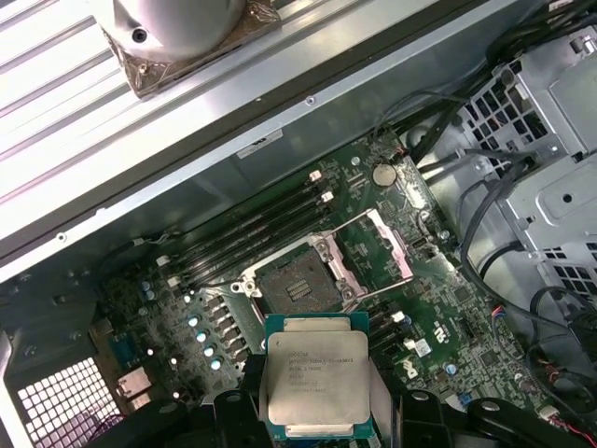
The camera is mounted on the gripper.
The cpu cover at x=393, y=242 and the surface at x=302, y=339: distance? 0.141 metres
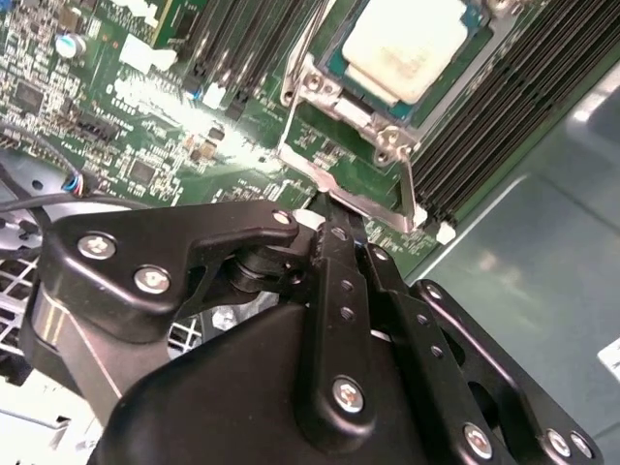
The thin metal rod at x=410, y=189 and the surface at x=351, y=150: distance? 0.036 metres
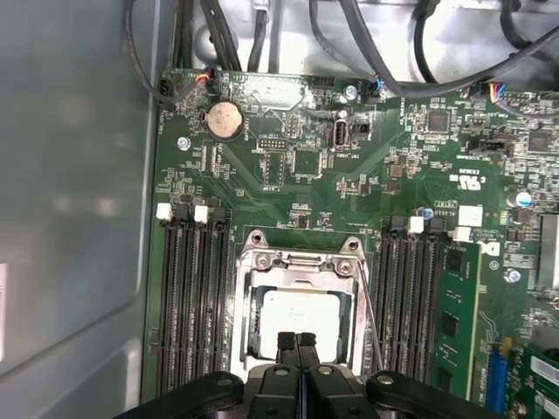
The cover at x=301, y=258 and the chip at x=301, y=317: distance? 0.033 metres
